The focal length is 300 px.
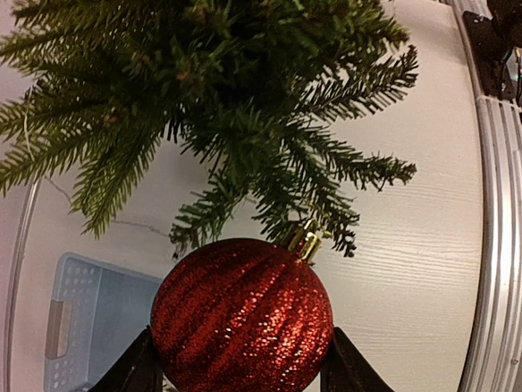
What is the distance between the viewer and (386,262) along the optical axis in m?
0.36

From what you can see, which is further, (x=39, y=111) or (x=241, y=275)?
(x=39, y=111)

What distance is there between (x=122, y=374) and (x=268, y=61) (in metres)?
0.11

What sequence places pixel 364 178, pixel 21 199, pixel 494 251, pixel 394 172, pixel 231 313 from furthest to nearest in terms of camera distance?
1. pixel 21 199
2. pixel 494 251
3. pixel 364 178
4. pixel 394 172
5. pixel 231 313

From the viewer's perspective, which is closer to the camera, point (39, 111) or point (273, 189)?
point (39, 111)

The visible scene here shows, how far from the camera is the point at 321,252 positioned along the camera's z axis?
372 mm

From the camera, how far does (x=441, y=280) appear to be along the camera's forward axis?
1.153 feet

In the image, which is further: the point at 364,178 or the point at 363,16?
the point at 364,178

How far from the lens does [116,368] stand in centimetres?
6.5

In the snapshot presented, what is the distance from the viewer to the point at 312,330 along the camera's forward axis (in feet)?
0.25

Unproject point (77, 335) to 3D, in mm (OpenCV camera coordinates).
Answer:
(-244, 190, 329)

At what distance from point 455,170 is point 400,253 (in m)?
0.15

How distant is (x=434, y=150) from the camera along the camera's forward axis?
1.291 feet

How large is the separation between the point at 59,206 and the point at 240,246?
450mm

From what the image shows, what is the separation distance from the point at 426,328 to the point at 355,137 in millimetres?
278

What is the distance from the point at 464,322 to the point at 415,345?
81 mm

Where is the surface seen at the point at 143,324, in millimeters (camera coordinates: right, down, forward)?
(-155, 173, 362)

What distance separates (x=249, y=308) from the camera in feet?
0.24

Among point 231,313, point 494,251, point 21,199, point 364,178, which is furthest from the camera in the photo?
point 21,199

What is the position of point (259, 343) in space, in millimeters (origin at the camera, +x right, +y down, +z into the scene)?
(0, 37, 70)

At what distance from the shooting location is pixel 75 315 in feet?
1.07

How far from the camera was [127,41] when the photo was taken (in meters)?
0.08

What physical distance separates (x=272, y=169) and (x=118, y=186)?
104mm
